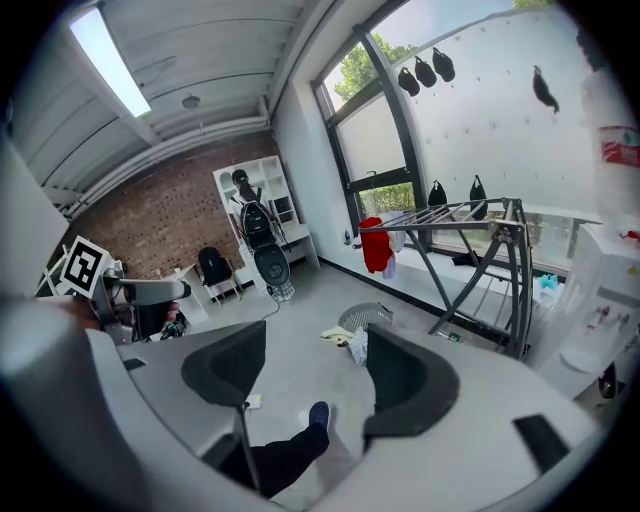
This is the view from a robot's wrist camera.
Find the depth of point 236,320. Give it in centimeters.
The depth is 165.0 centimeters.
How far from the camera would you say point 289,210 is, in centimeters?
It's 234.6 centimeters away.
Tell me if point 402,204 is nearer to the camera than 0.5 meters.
No.
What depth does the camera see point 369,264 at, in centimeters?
That's 98.6 centimeters.
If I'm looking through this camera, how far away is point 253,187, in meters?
About 1.431 meters from the camera.
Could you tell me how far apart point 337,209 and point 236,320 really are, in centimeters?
Estimated: 185.6 centimeters.
